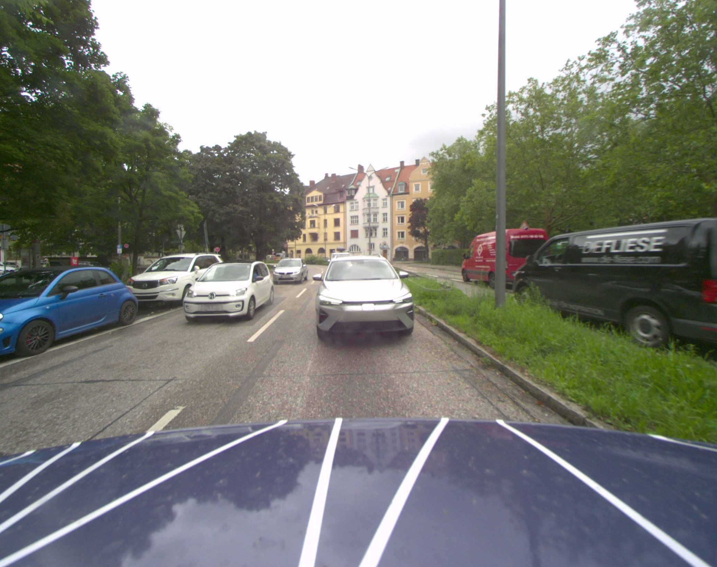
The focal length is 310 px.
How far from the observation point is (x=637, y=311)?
5161 millimetres

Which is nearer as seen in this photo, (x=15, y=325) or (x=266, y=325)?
(x=15, y=325)

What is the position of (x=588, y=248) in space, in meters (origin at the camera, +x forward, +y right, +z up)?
(6.34, 4.42, 0.69)

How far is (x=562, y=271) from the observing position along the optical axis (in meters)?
6.77

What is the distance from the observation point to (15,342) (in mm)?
4738

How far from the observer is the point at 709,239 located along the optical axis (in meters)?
4.32

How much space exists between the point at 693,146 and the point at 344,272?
14334 millimetres

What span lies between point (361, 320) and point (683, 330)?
4.36 metres

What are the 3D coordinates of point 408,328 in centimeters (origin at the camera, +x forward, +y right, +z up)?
(542, 81, -74)

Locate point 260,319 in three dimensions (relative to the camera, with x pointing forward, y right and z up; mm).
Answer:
(8491, -2716, -969)

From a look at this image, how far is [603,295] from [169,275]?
1163 centimetres

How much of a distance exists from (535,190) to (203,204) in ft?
98.3

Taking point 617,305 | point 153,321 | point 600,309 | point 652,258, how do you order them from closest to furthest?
point 652,258, point 617,305, point 600,309, point 153,321

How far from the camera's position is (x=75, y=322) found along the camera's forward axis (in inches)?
228

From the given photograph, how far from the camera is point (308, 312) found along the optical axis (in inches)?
364

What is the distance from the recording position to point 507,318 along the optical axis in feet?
18.7

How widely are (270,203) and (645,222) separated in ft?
169

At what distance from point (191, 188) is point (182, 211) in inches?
556

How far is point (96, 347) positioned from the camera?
6021 millimetres

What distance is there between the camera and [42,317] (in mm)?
5148

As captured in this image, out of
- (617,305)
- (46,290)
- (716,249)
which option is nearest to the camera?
(716,249)

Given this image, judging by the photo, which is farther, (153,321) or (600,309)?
(153,321)

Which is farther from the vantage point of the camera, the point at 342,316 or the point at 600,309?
the point at 600,309
